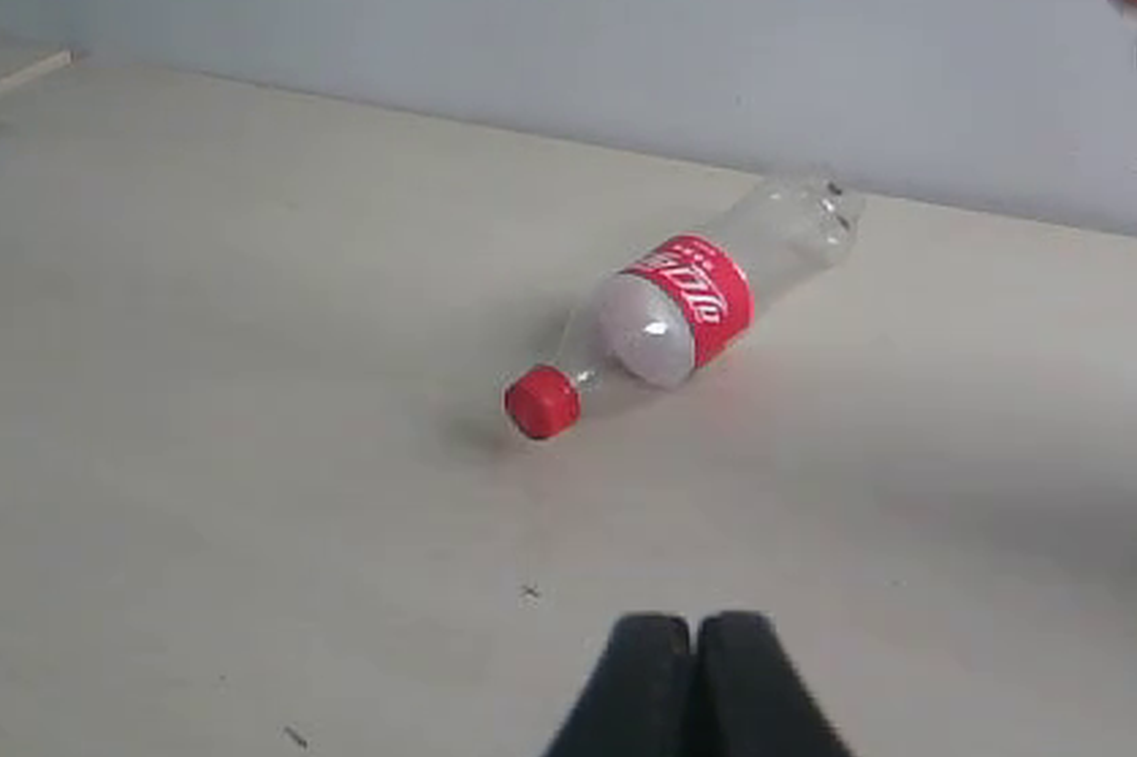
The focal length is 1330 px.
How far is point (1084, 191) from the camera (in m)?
0.773
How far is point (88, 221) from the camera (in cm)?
84.7
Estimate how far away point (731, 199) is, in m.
0.827
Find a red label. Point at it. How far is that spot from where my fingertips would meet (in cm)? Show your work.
Where the fingertips would meet: at (702, 715), depth ≈ 12.0 cm
Red label: at (693, 269), depth ≈ 64.4 cm
Forward = object depth - fingertip depth = 64.4 - 12.0 = 52.4 cm
Right of the fingertips ≈ 0.2 cm
Down from the fingertips ≈ -6.8 cm
Distance = √(forward² + right² + down²) = √(52.4² + 0.2² + (-6.8)²) = 52.8 cm
